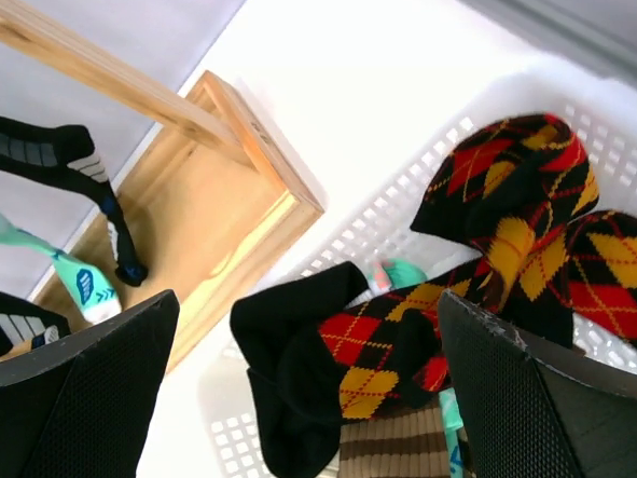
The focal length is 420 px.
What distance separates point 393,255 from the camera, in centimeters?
31.5 cm or so.
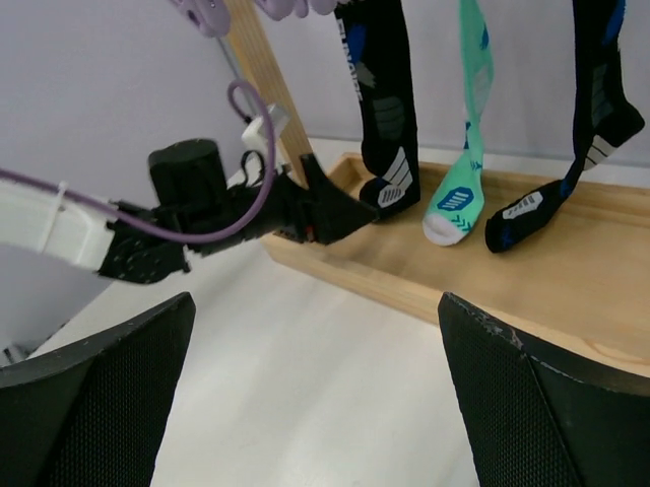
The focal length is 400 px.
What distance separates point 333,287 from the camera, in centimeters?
56.6 cm or so.
